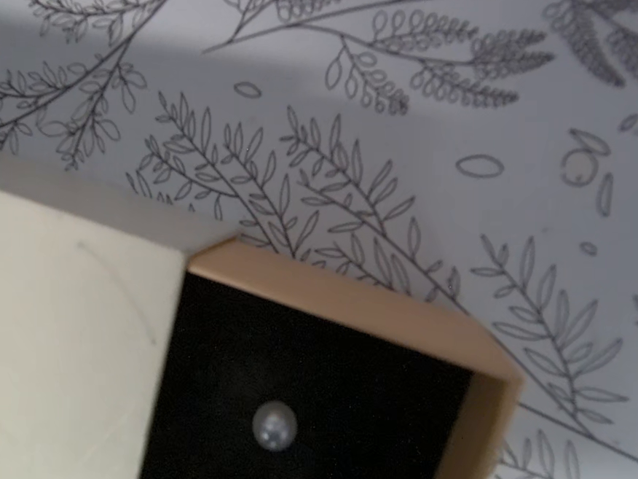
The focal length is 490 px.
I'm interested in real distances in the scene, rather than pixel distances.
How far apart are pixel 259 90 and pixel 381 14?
0.086 ft

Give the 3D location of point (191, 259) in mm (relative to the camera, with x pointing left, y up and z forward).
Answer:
(20, -3, 75)

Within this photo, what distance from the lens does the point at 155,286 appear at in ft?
0.239

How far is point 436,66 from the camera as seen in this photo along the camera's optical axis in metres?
0.100

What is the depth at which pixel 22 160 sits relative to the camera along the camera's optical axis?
10.6cm

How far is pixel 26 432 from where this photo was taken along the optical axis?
0.253ft

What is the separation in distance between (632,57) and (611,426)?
0.063 meters

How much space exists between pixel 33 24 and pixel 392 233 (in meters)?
0.091

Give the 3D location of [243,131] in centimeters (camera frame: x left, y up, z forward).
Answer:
(1.6, 2.1, 10.4)

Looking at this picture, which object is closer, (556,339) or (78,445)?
(78,445)

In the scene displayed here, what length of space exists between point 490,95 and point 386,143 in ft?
0.064

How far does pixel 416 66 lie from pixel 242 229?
4.5 centimetres

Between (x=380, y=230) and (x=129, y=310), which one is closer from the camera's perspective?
(x=129, y=310)

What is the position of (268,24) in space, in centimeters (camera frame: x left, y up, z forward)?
(1.1, 4.0, 10.1)

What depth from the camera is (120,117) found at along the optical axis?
0.106 metres

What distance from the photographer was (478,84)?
10.0 cm

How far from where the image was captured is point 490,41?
0.326 feet

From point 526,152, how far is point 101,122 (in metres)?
0.087

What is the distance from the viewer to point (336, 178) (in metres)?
0.104

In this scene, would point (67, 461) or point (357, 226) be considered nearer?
point (67, 461)

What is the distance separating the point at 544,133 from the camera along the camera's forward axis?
10.0 cm
